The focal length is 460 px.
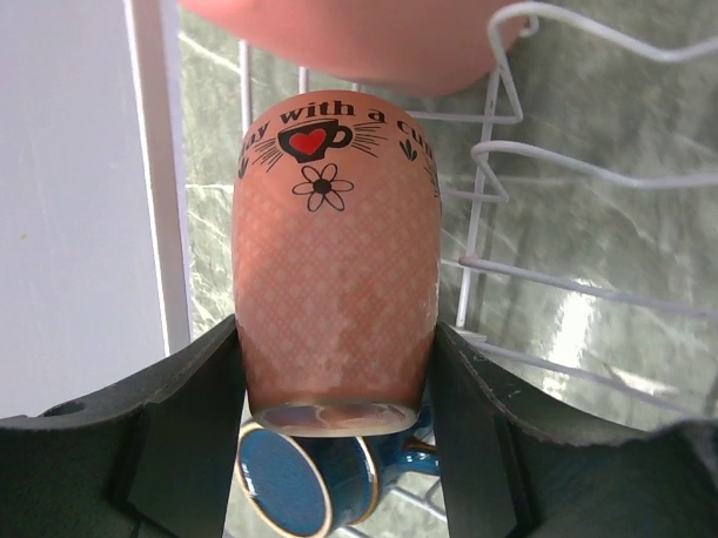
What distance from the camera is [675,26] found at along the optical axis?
0.159 metres

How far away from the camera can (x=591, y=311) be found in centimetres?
19.8

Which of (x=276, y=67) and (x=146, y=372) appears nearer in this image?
(x=146, y=372)

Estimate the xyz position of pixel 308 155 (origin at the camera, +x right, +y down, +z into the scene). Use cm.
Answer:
(-1.3, -2.9, 11.9)

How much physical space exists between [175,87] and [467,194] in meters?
0.200

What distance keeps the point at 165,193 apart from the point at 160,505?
0.269m

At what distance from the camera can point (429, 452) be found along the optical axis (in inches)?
6.67

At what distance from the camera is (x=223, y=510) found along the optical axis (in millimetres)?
110

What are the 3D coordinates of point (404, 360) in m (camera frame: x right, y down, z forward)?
(0.011, 0.023, 0.114)

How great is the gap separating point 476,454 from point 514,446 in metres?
0.022

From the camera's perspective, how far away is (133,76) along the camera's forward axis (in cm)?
27.0

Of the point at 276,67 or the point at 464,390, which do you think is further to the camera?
the point at 276,67

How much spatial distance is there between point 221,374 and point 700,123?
7.08 inches

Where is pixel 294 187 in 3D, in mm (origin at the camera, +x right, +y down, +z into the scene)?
(-16, -21, 117)

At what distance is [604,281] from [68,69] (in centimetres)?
28.4

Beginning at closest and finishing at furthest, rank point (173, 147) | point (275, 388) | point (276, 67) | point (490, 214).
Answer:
point (275, 388)
point (490, 214)
point (276, 67)
point (173, 147)

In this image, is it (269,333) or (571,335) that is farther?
(571,335)

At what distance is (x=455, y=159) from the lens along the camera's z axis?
0.211m

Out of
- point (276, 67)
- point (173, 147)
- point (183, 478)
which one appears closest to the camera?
point (183, 478)

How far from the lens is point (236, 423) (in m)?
0.120

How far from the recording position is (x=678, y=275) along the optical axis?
17.8cm

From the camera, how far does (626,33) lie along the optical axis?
16.6cm

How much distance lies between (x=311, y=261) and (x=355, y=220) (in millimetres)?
15
